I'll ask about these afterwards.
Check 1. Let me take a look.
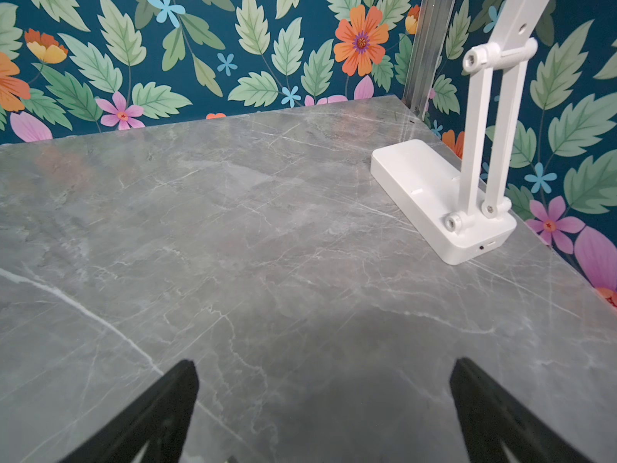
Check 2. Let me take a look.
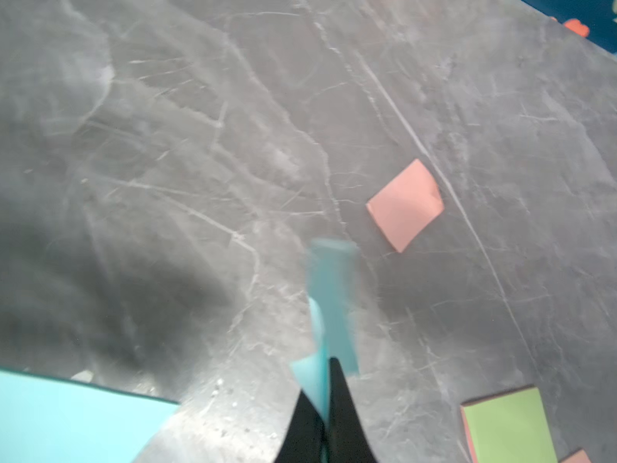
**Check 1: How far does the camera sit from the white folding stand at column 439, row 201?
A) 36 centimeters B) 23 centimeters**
B

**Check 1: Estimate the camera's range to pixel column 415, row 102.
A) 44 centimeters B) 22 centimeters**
A

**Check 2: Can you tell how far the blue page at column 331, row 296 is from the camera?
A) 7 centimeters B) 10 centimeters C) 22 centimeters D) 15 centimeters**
C

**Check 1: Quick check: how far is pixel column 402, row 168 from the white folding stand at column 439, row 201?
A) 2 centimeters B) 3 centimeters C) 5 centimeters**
C

